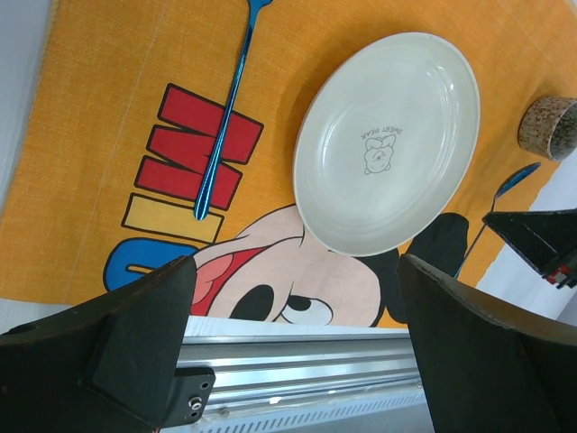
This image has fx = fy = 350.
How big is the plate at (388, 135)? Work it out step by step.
Real size: about 19.4 cm
Opposite edges: (332, 250), (438, 37)
Apparent size = sqrt((438 - 332)^2 + (250 - 37)^2) = 238 px
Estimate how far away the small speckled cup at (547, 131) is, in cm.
38.4
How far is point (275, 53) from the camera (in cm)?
24.7
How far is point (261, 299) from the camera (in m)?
0.346
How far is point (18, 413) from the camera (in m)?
0.060
